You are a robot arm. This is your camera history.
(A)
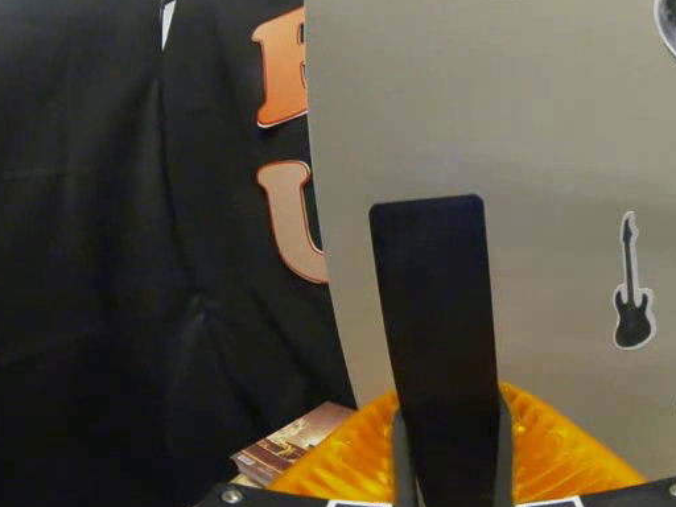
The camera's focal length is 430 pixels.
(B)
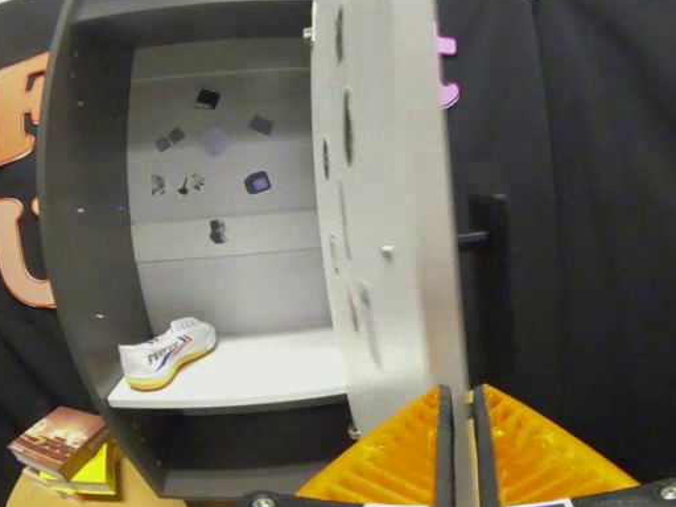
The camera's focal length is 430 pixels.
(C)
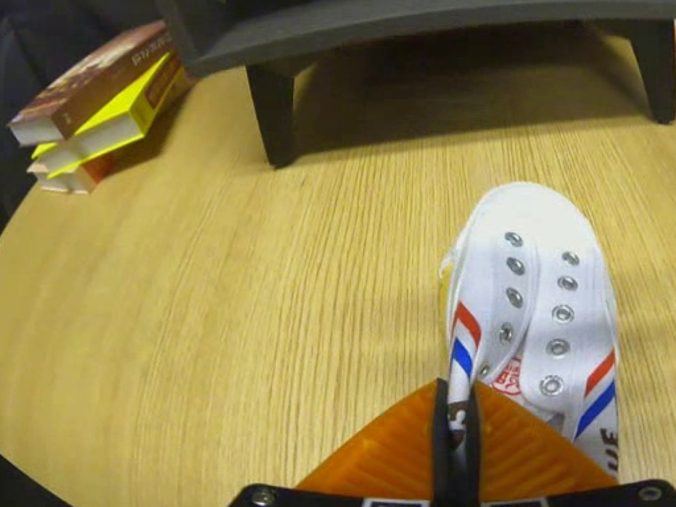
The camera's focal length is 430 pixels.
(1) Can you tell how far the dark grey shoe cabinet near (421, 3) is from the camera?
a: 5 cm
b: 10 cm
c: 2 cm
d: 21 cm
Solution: d
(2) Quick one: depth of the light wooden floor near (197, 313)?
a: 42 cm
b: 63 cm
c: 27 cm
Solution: c
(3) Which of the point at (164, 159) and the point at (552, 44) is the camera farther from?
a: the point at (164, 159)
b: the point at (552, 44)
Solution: a
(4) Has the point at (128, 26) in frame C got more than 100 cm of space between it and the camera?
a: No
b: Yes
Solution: a
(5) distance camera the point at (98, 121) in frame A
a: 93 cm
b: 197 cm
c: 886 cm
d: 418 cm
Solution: a
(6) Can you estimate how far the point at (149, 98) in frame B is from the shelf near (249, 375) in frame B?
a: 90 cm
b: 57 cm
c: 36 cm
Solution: b
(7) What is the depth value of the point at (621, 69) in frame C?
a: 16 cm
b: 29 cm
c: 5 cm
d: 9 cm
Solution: b
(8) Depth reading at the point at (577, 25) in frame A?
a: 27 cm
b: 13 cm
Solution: b
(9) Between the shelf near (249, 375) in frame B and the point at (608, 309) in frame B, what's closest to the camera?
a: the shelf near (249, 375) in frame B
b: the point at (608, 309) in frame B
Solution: a
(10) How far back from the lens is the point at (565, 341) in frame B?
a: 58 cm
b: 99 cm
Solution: b
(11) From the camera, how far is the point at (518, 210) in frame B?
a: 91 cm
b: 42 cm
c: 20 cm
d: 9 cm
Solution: a
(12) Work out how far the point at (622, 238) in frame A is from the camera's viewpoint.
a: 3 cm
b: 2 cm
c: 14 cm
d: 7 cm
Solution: c
